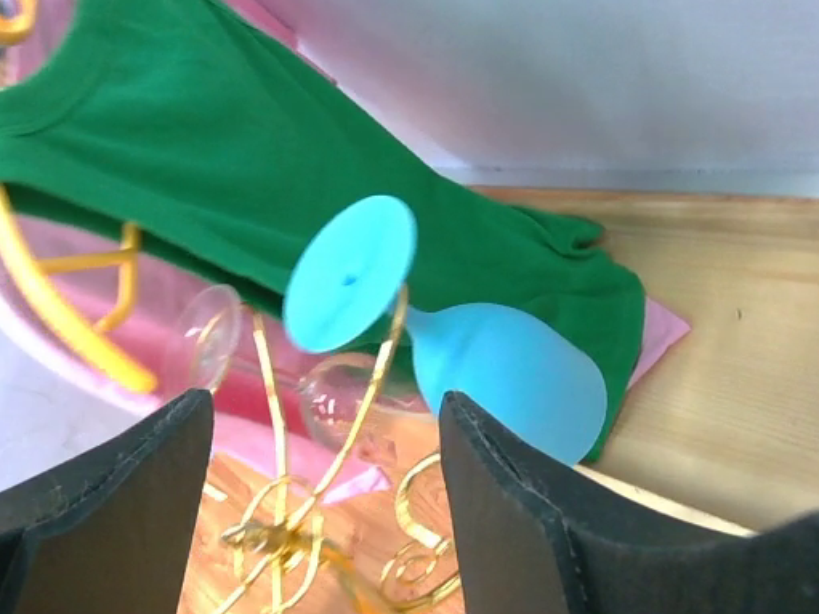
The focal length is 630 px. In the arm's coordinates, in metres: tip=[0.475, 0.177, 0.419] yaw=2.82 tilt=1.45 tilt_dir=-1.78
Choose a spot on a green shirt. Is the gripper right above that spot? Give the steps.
Green shirt: pixel (172, 121)
Where the gripper would land: (759, 591)
Error right in the image ~ -0.137 m
Error up in the image ~ 0.219 m
Image right, in the arm's axes = (cos(yaw), sin(yaw)) = (cos(2.82), sin(2.82)) = (-0.949, 0.316)
Image up, in the arm's axes = (-sin(yaw), cos(yaw)) = (-0.316, -0.949)
Move = error right * image right + error up * image up = -0.137 * (-0.949, 0.316) + 0.219 * (-0.316, -0.949) = (0.061, -0.251) m
New position = tip + move = (0.475, 0.177) + (0.061, -0.251) = (0.536, -0.074) m
Length of the move = sqrt(0.061**2 + (-0.251)**2) = 0.258 m
Lined up (within 0.02 m)? 0.258 >= 0.02, so no
